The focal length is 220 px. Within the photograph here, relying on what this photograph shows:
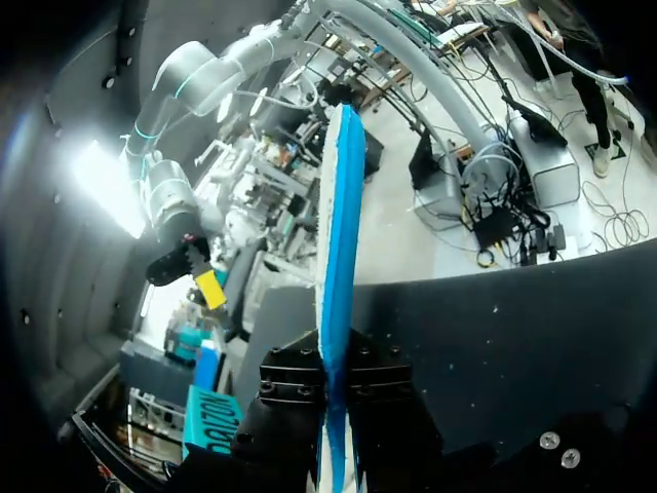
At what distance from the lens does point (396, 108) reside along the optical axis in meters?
0.92

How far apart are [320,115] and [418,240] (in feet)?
7.15

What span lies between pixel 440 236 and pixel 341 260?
1078 mm

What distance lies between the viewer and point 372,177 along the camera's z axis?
2088mm

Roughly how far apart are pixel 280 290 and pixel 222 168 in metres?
1.07

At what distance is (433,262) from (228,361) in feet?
4.30

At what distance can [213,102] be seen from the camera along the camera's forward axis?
31.7 centimetres

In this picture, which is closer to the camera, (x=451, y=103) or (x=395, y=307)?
(x=395, y=307)

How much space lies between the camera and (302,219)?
7.675 ft

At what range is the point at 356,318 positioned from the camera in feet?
0.96

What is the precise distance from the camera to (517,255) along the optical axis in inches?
24.20

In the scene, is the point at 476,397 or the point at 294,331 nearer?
the point at 476,397

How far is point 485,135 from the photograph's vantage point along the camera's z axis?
2.014ft

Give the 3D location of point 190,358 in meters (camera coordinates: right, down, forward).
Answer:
(-1.235, 0.909, 1.391)

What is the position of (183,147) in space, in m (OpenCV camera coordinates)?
(-3.117, -2.163, 3.271)

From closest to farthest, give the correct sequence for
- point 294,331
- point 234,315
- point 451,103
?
point 294,331, point 451,103, point 234,315

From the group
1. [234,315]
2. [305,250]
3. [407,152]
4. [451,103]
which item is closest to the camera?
[451,103]

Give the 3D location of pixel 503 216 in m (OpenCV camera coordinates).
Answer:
(0.710, -0.153, 0.704)

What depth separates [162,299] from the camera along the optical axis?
3702 mm

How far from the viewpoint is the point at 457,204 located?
803 mm

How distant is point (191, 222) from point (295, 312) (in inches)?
11.20

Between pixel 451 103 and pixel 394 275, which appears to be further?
pixel 394 275

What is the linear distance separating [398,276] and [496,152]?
2.834 feet
